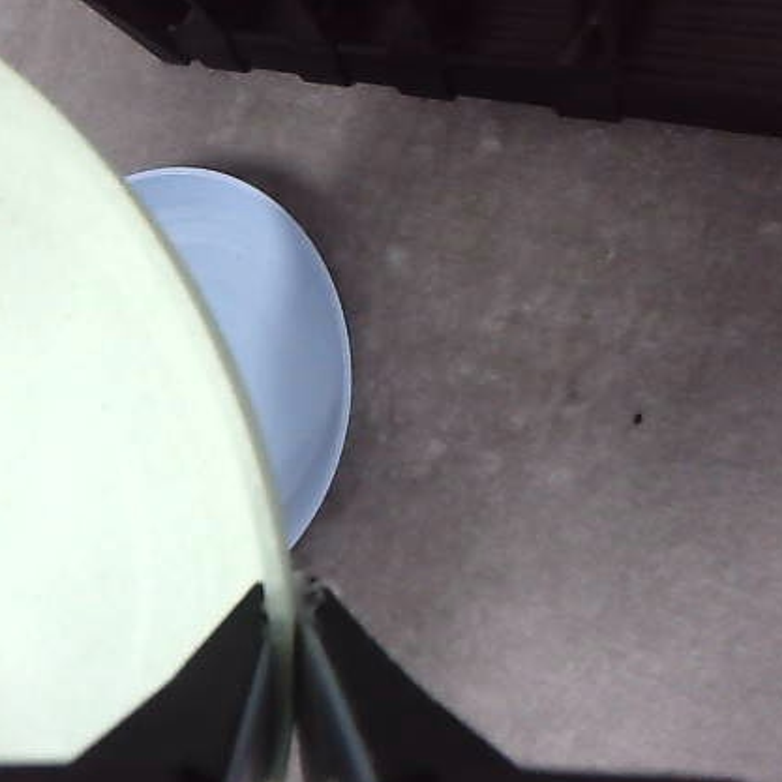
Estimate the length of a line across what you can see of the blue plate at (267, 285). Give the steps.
Physical span: about 14.5 cm
Opposite edges: (202, 170), (335, 466)
Span in pixels = sqrt((335 - 202)^2 + (466 - 170)^2) = 325 px
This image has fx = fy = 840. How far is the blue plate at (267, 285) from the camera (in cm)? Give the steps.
Distance = focal length * physical span / span in pixels = 840 * 14.5 / 325 = 37.5 cm
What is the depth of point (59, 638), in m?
0.169
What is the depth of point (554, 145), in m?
0.327
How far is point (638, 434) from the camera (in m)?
0.307
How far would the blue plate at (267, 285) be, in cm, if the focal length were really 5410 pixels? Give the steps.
Distance = focal length * physical span / span in pixels = 5410 * 14.5 / 325 = 241.4 cm
